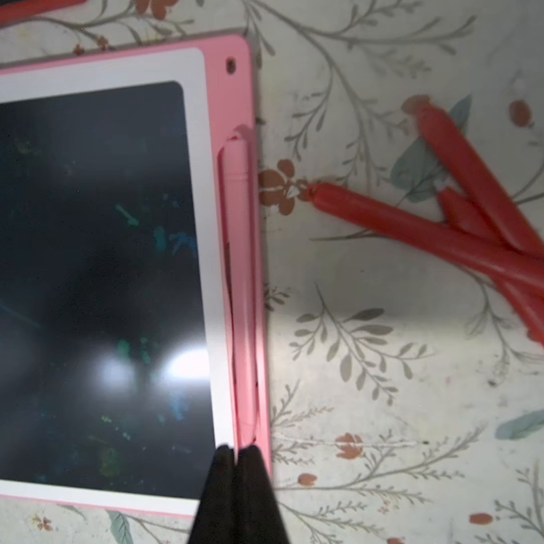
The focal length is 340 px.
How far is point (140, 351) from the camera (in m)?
0.145
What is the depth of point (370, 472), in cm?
14.4
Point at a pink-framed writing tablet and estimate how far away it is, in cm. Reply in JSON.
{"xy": [197, 185], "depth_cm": 12.5}
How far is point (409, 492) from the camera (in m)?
0.143
